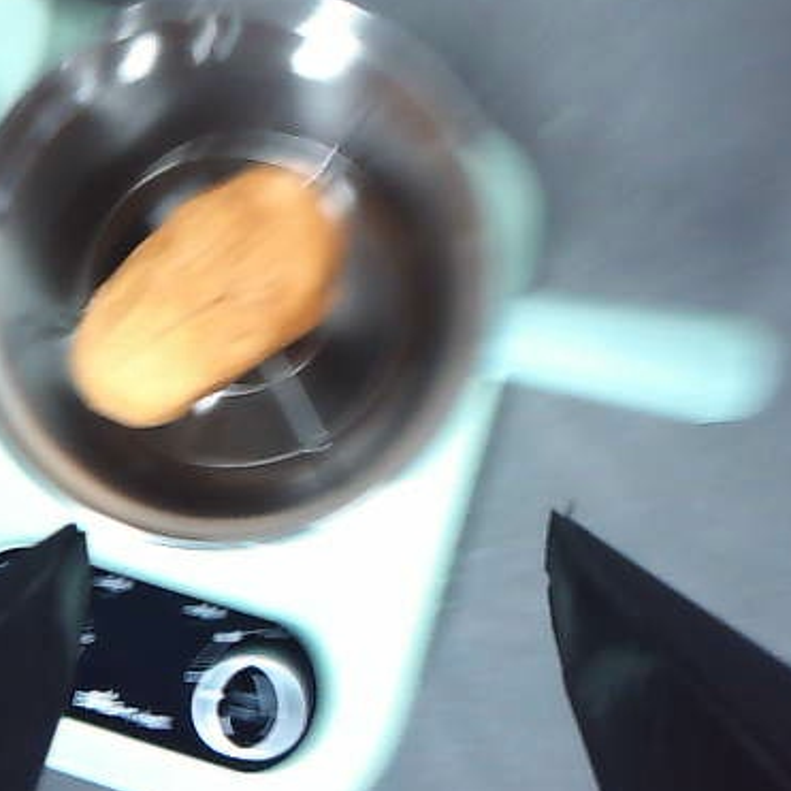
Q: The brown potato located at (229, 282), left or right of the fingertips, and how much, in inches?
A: 1.0 inches left
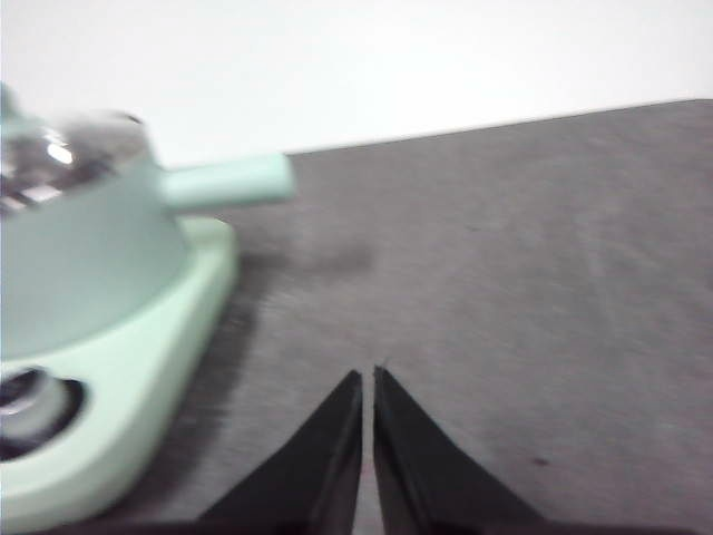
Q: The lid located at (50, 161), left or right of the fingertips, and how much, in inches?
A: 7.0 inches left
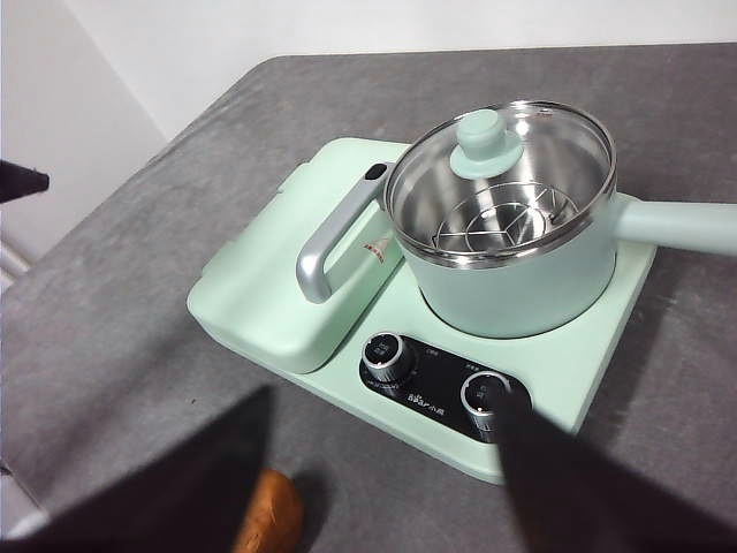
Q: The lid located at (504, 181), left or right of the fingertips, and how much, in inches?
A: 3.4 inches right
